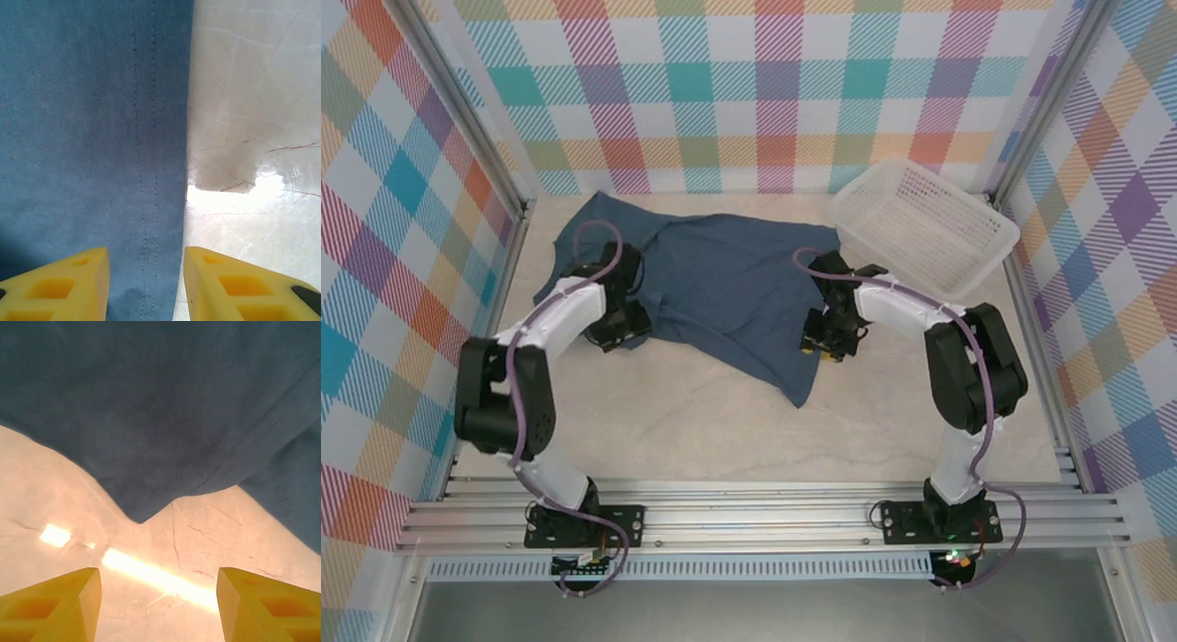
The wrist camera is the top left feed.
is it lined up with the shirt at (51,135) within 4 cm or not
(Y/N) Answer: N
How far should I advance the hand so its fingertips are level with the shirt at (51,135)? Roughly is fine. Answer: 0.04 m
